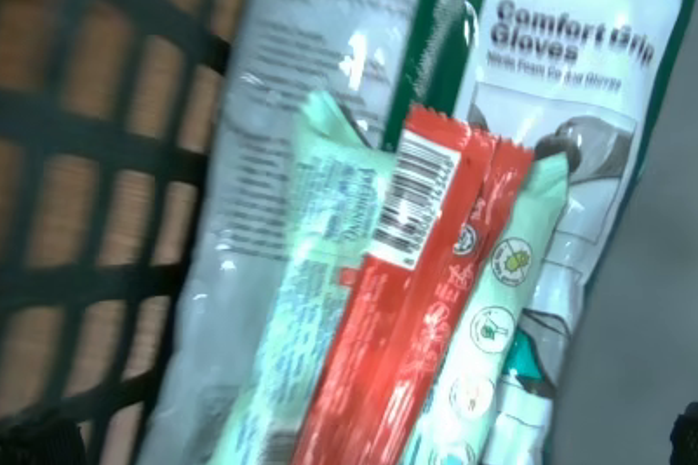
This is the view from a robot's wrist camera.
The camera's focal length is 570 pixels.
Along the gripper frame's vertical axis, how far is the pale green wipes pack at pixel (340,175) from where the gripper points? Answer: up: 20 mm
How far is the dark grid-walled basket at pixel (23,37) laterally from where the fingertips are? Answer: left: 69 mm
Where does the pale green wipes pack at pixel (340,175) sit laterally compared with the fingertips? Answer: left: 10 mm
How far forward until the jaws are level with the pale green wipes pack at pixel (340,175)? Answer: 73 mm
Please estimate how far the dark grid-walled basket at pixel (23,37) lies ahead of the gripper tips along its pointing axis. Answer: 45 mm
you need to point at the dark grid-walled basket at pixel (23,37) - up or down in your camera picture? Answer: up
